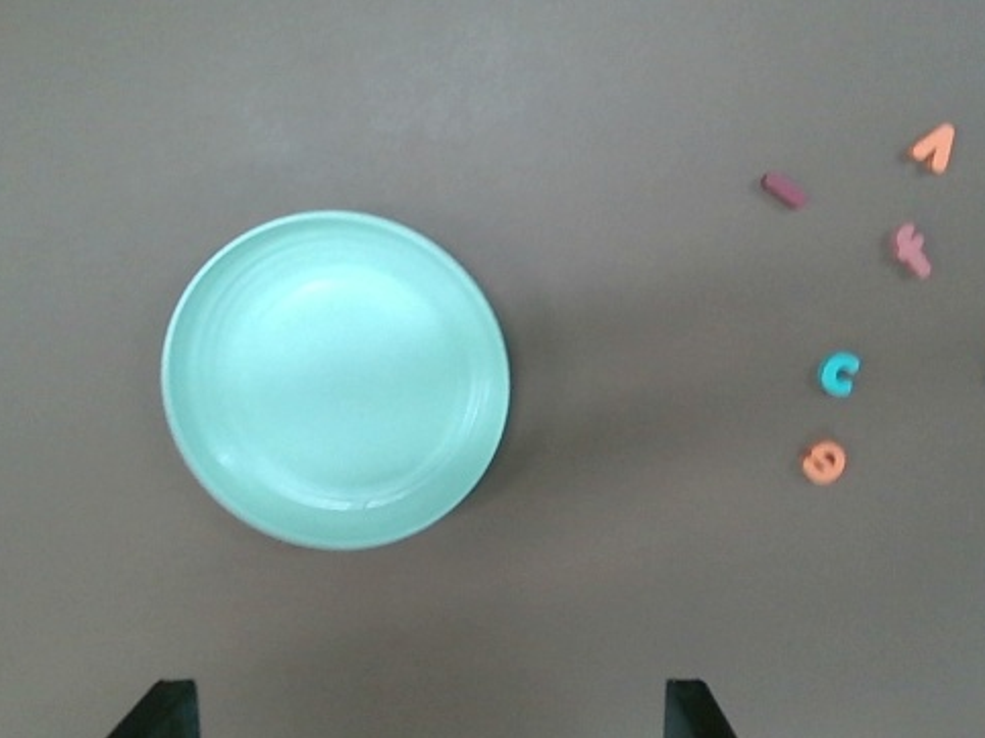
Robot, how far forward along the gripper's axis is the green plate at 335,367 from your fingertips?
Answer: approximately 307mm
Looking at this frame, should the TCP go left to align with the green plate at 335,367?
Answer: yes
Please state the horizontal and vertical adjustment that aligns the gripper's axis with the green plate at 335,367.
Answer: left: 77mm, up: 53mm
